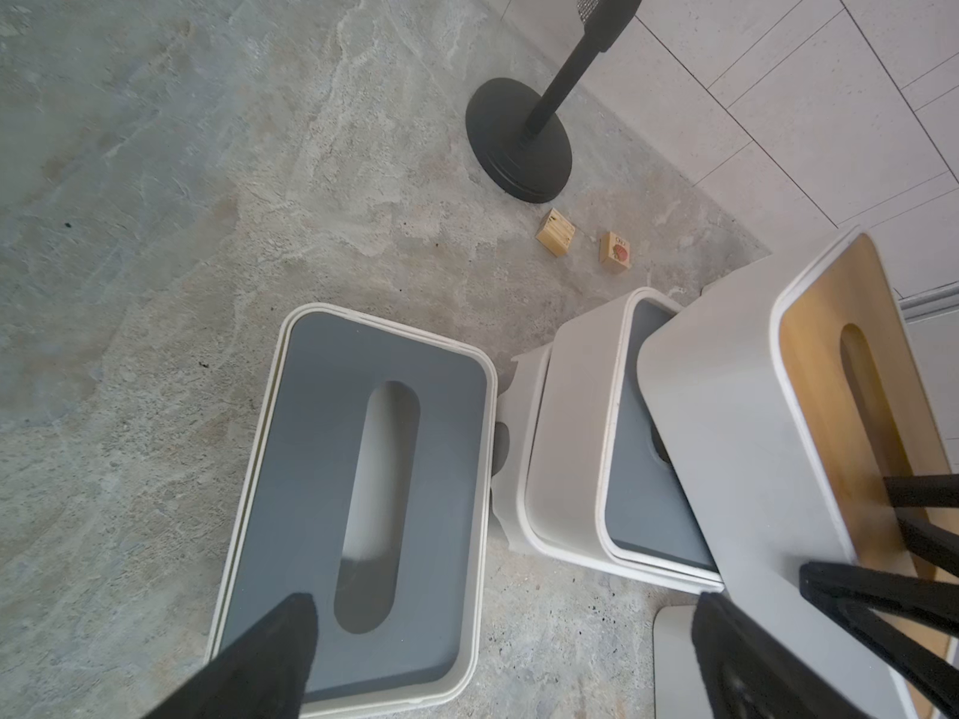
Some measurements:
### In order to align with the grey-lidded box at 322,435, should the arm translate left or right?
left

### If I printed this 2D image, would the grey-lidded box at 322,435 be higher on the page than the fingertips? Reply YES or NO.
YES

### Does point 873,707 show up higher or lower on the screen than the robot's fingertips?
lower

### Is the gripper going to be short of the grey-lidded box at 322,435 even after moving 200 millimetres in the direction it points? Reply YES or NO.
NO

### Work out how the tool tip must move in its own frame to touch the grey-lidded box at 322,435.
left 92 millimetres, down 26 millimetres, forward 104 millimetres

